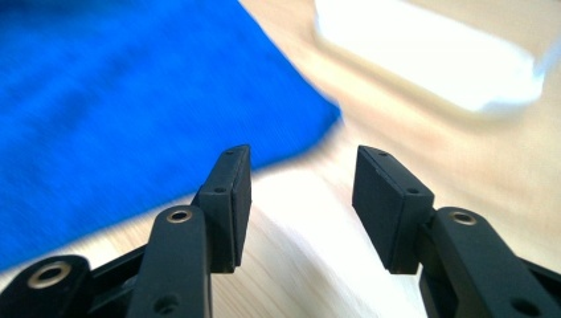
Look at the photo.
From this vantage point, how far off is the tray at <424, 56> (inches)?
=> 8.3 inches
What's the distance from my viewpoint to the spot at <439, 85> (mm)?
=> 186 millimeters
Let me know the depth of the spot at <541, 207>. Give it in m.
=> 0.151 meters
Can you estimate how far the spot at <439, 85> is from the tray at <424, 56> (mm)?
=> 37 millimeters
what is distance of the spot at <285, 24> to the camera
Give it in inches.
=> 10.1 inches
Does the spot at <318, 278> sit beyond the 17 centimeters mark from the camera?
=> nope
